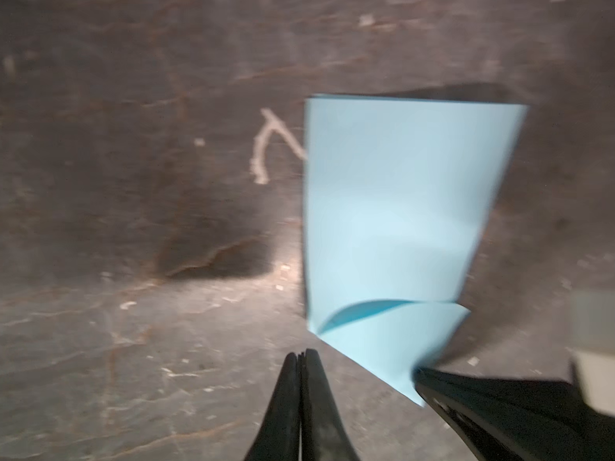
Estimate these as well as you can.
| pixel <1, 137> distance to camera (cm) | 6.9 |
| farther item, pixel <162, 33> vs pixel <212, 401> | pixel <212, 401> |
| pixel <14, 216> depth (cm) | 7.7 |
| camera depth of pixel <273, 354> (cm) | 13.6 |
